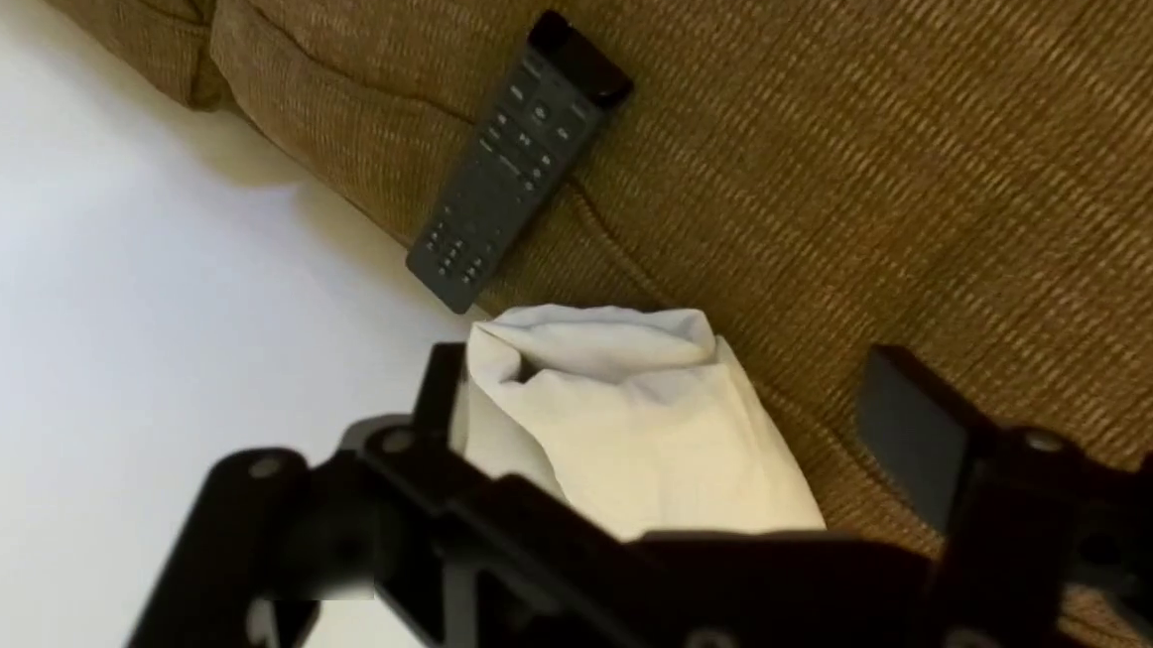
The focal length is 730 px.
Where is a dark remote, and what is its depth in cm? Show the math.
Location: (512, 173)
Endpoints: (473, 138), (550, 196)
Apparent span = sqrt((550 - 473)^2 + (196 - 138)^2) = 96 px
Actual span ≈ 4.4 cm
Depth = focal length * actual span / apparent span = 730 * 4.4 / 96 = 33.5 cm
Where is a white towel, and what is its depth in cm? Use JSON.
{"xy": [657, 440], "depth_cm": 26.9}
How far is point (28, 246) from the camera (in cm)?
48.8
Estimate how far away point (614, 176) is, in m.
0.313
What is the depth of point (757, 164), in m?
0.277
